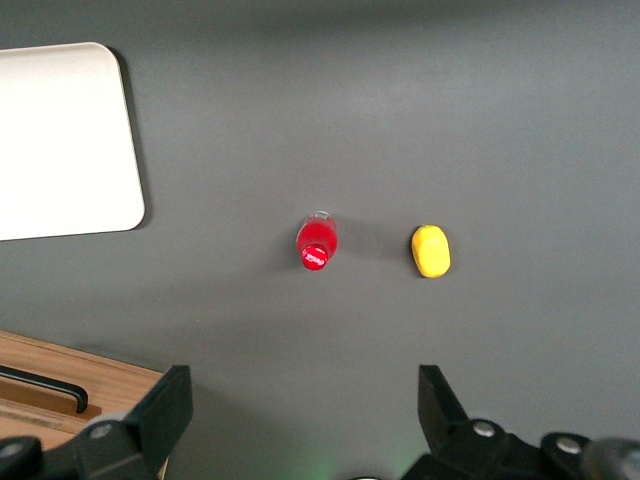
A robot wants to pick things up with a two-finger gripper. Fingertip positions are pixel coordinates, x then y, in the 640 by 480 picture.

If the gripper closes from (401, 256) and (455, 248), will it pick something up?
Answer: Yes

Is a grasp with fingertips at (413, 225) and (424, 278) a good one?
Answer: Yes

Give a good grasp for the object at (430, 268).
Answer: [[405, 255], [451, 244]]

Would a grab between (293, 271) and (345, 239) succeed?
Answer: Yes

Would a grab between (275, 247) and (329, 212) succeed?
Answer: No

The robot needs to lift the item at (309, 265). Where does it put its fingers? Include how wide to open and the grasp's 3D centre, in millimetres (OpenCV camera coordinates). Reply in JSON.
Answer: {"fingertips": [[290, 243], [337, 248]], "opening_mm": 55, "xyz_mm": [-12, 6, 455]}

